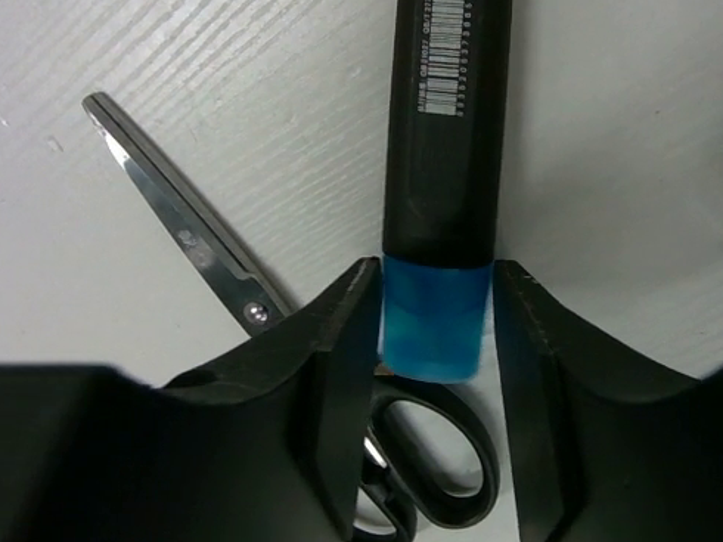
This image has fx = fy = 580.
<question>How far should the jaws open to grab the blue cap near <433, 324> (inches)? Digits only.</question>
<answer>1</answer>
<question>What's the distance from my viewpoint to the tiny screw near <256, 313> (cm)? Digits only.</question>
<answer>16</answer>
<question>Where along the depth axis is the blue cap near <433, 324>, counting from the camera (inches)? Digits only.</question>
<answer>5</answer>
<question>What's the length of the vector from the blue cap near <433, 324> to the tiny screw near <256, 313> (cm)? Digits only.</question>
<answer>5</answer>
